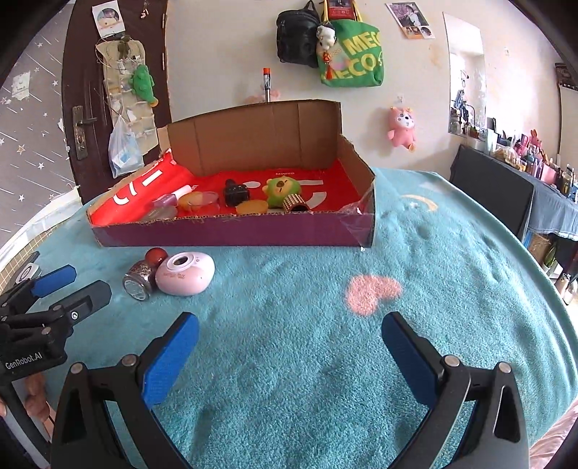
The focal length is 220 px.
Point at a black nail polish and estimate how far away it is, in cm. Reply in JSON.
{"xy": [236, 193], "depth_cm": 28.0}
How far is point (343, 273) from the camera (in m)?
0.181
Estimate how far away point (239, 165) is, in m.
0.417
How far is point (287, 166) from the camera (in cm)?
41.2
